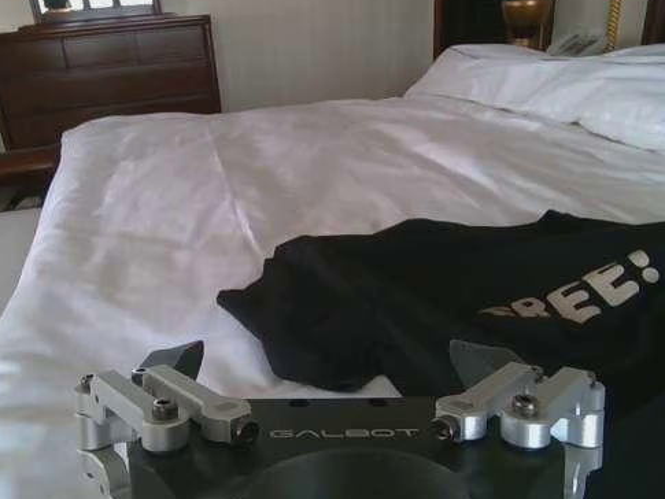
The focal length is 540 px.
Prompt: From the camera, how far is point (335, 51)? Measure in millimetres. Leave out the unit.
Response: 3357

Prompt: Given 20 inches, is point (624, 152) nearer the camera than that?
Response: no

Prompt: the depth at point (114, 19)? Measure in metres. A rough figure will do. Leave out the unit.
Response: 2.57

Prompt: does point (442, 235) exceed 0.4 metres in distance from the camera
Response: yes

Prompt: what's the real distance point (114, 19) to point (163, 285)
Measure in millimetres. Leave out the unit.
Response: 2481

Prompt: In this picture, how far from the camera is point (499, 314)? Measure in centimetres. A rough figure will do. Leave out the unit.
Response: 52

